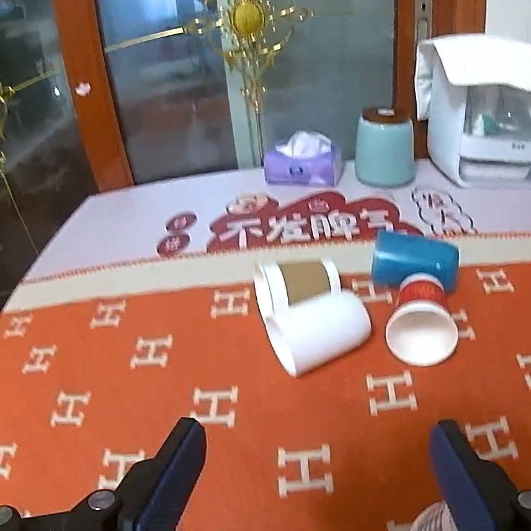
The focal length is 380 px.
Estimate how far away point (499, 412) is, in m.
0.344
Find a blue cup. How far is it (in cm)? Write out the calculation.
Location: (399, 254)
Endpoints: (373, 256), (457, 270)
Size in the image = √((457 − 373)² + (270 − 256)²) = 85 px
True size ≈ 10.3 cm
Distance from the camera = focal length × true size / size in the image = 380 × 10.3 / 85 = 46.0 cm
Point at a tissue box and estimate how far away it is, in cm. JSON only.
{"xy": [320, 170], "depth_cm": 67.0}
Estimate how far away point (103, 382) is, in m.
0.383
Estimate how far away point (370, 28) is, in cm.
61.4
